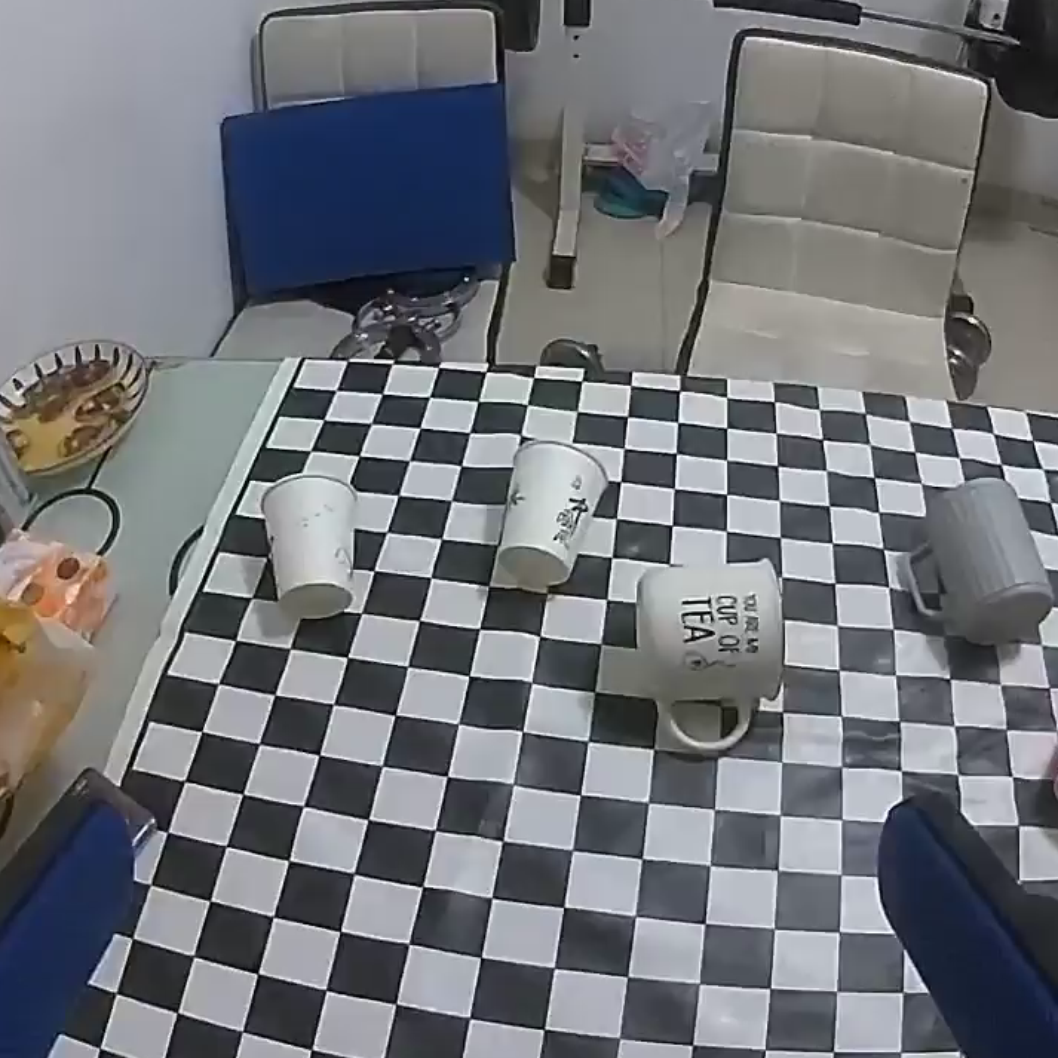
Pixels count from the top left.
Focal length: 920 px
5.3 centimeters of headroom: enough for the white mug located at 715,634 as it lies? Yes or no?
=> no
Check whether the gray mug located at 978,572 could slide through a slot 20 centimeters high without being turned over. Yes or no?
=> yes
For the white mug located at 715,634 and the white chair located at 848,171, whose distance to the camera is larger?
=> the white chair
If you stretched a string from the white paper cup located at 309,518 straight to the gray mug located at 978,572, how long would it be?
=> 48.8 centimeters
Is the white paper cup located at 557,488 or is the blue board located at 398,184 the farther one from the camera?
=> the blue board
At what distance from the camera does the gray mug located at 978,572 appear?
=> 59.2 centimeters
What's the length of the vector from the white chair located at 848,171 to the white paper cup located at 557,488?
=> 90.8 centimeters
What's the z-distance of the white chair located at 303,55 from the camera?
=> 132.0 centimeters
